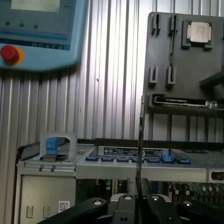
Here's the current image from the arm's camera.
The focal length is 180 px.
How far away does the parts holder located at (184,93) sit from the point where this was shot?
~0.375 m
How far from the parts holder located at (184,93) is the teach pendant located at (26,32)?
~0.343 m
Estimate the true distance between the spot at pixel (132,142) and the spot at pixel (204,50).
~0.245 m
